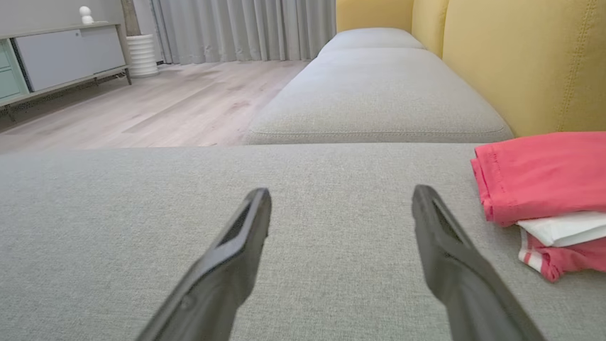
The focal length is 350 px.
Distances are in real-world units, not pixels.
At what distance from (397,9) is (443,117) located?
2.216m

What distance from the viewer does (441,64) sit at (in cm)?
113.7

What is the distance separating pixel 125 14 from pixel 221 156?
11.017 ft

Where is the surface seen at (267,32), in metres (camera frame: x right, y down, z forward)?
(-0.361, -1.447, 3.695)

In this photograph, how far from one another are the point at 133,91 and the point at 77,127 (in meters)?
0.842

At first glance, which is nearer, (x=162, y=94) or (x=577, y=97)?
(x=577, y=97)

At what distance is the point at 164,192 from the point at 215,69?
3.363m

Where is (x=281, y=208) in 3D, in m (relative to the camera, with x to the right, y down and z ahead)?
(-0.020, 0.036, 0.332)

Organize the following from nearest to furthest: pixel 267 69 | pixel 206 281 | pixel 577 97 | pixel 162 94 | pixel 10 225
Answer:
pixel 206 281
pixel 10 225
pixel 577 97
pixel 162 94
pixel 267 69

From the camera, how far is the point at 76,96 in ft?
9.022

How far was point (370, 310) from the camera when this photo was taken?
22.5 centimetres

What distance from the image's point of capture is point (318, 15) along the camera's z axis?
138.28 inches

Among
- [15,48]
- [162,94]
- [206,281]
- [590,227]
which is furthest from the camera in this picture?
[162,94]

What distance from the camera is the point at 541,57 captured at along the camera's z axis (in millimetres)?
583

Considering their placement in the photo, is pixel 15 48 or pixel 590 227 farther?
pixel 15 48

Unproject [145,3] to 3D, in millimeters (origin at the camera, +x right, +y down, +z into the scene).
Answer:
(-1604, -1704, 3691)

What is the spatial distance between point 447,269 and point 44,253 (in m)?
0.349

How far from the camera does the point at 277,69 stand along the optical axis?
323.3 centimetres

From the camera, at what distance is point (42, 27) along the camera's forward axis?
2597mm

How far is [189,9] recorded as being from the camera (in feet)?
12.323

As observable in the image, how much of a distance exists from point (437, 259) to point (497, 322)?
0.020 meters

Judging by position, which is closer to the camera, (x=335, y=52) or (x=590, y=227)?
(x=590, y=227)

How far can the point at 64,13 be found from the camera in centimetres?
276.5
